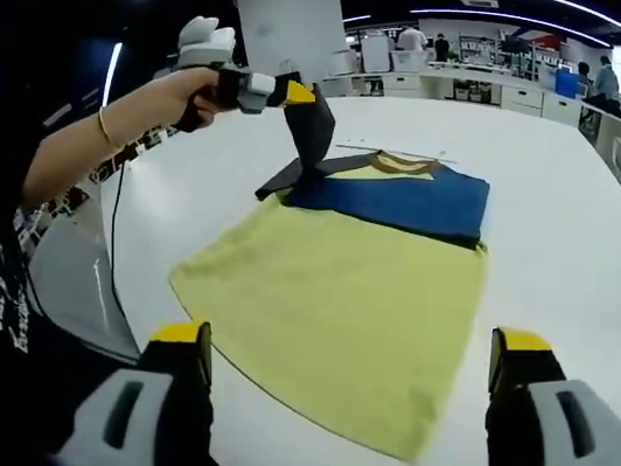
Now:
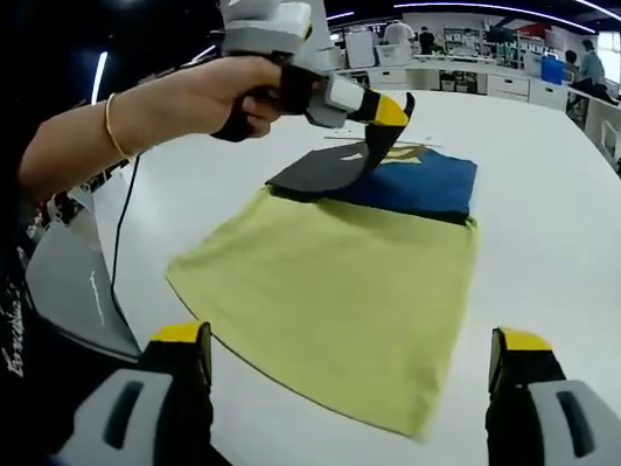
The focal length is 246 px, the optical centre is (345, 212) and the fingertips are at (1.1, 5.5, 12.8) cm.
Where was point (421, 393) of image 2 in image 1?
[419, 420]
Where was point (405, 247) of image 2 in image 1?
[413, 268]
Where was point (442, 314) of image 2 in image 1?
[447, 342]
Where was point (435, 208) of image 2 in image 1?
[446, 230]
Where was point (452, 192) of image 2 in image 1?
[463, 213]
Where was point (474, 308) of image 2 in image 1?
[479, 337]
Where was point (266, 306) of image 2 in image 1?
[269, 321]
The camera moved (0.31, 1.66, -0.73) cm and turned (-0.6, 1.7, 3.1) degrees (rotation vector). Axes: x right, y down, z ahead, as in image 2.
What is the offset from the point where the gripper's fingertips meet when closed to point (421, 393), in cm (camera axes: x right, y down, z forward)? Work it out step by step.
Same point in image 1: (419, 420)
Lens distortion: too large to triangulate
Estimated depth ≈ 14.1 cm
Right of the camera ≈ 5.6 cm
Down from the camera ≈ 13.5 cm
Offset = (right, down, depth) − fingertips = (5.6, 13.5, 14.1) − (1.1, 5.5, 12.8) = (4.5, 8.0, 1.3) cm
Is that point where the fingertips would close? no
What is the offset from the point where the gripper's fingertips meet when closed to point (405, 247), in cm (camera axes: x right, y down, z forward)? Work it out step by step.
Same point in image 1: (413, 268)
Lens distortion: too large to triangulate
Estimated depth ≈ 26.5 cm
Right of the camera = (x − centre x) × depth ÷ focal length = (405 − 345) × 26.5 ÷ 246 = 6.5 cm
Down from the camera = (y − centre y) × depth ÷ focal length = (247 − 212) × 26.5 ÷ 246 = 3.8 cm
Offset = (right, down, depth) − fingertips = (6.5, 3.8, 26.5) − (1.1, 5.5, 12.8) = (5.4, -1.7, 13.7) cm
Is that point where the fingertips would close? no
